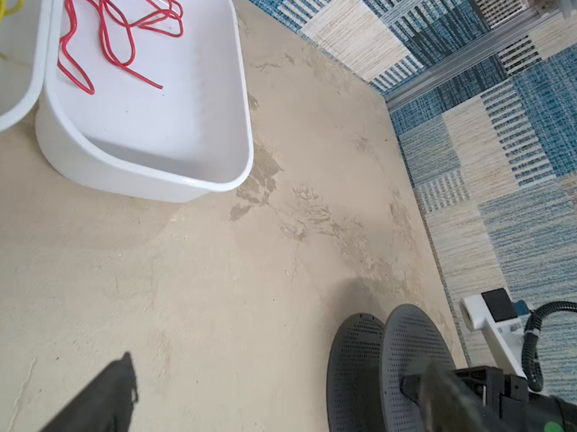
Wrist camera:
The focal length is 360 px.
1. how far is the grey perforated spool at x=362, y=412 off the gripper centerline, left or right?
[A] 4 inches right
[B] 4 inches left
[A]
2. Using the camera on my hand, how far up or down is the grey perforated spool at x=362, y=412 from where I point?
[A] 12 inches down
[B] 12 inches up
[A]
3. How far is the grey perforated spool at x=362, y=412 from where the picture was taken?
[A] 15 inches
[B] 6 inches
[C] 9 inches
[A]
